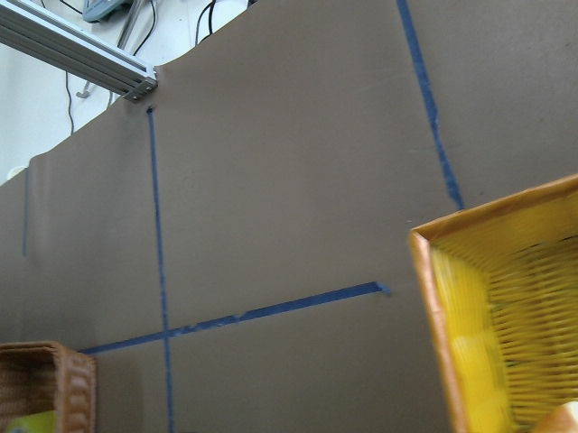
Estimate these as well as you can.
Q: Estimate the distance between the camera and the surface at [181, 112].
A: ~61.4 centimetres
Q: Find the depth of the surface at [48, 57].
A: ~55.8 centimetres
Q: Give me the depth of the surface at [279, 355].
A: ~45.2 centimetres
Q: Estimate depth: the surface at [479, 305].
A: ~32.8 centimetres
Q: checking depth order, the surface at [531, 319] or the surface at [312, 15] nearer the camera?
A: The surface at [531, 319]
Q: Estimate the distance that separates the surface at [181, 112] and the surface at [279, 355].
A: ~37.4 centimetres
